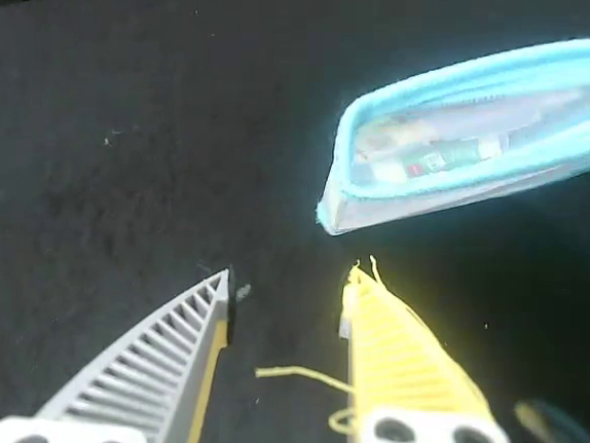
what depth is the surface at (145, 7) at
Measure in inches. Approximately 22 inches.
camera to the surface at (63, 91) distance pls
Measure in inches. I'd say 20 inches.
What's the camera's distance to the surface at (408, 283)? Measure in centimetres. The depth is 33 centimetres.
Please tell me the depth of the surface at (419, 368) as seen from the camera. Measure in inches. Estimated at 4 inches.
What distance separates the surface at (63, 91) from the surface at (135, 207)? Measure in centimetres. About 20 centimetres, straight-line.
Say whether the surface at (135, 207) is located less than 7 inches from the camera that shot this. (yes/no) No.
